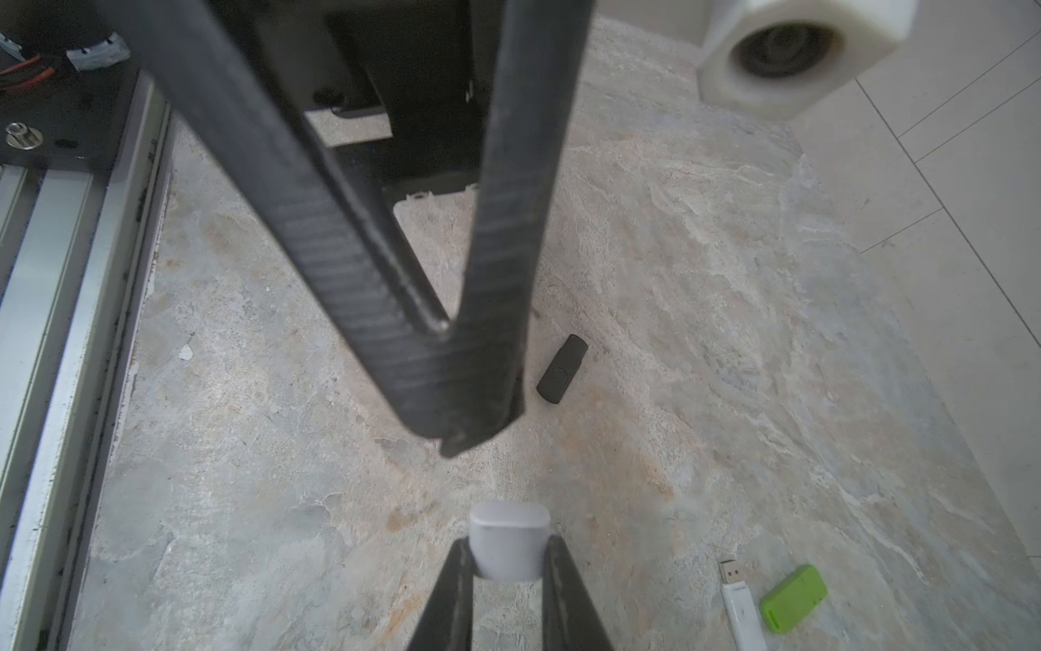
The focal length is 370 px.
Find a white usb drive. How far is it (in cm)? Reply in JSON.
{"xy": [743, 614], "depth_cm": 24.0}
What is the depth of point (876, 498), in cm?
31.1
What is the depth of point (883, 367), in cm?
37.9
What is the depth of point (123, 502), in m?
0.178
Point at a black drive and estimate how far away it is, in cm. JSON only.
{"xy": [561, 369], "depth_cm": 26.7}
